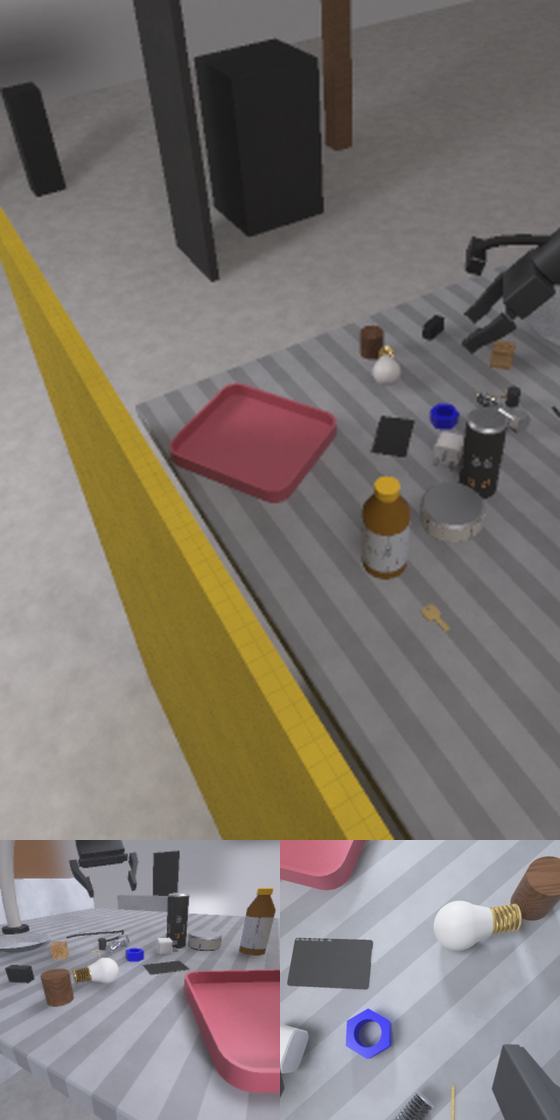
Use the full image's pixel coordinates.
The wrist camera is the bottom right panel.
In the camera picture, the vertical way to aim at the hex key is down.
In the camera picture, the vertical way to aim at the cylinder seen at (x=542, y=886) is up.
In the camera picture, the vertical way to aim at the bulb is up.
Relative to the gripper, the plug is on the left.
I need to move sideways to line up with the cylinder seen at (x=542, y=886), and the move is 13 centimeters right.
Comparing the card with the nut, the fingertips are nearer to the nut.
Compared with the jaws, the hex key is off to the right.
